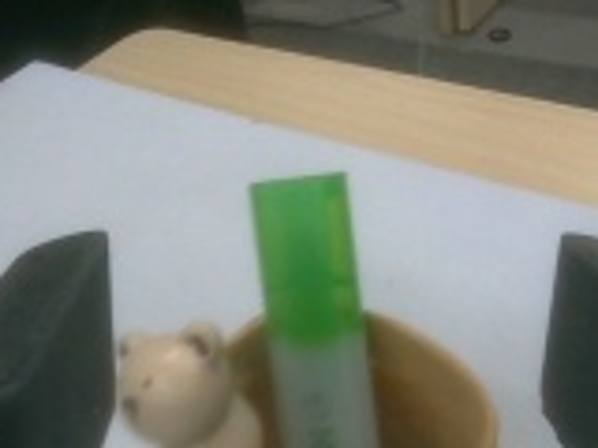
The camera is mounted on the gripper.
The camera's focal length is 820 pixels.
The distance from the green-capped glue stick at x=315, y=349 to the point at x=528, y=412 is 109 mm.
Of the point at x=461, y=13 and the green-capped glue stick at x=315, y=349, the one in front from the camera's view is the green-capped glue stick at x=315, y=349.
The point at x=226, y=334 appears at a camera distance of 324 mm.
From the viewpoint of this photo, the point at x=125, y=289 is 353 mm away.
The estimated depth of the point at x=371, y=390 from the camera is 206 mm.
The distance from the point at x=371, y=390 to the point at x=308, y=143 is 228 mm.
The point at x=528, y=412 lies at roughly 274 mm from the camera.
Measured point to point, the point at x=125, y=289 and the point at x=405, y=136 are 177 mm apart.
